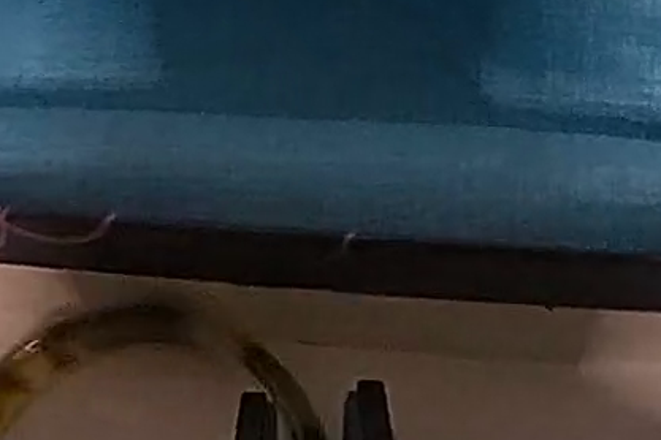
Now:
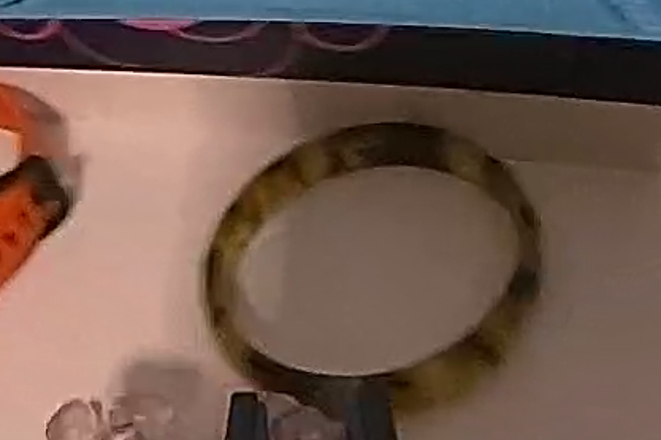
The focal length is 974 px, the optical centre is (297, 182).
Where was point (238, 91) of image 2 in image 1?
out of view
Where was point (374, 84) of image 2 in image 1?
[105, 273]
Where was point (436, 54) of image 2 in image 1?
[184, 245]
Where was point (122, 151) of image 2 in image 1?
out of view
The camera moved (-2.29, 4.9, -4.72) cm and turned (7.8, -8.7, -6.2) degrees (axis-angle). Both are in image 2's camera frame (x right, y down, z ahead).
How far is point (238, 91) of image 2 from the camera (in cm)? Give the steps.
In image 1: out of view, so can't triangulate
Depth by eye ≈ 20.0 cm
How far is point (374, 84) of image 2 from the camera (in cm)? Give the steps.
In image 1: (105, 273)
Lens distortion: small
Corrected for the turn = (105, 273) rotated by (-7.8, 8.7, 6.2) degrees = (237, 393)
Parallax in y = 393 − 84 = 309 px
Pixels from centre = 393 − 182 = 211 px
Depth = (focal length × move down − pixels from centre × move ahead) ÷ parallax = (974 × 4.9 − 211 × (-4.72)) ÷ 309 = (4772.6 − (-995.92)) ÷ 309 = 5768.52 ÷ 309 = 18.7 cm
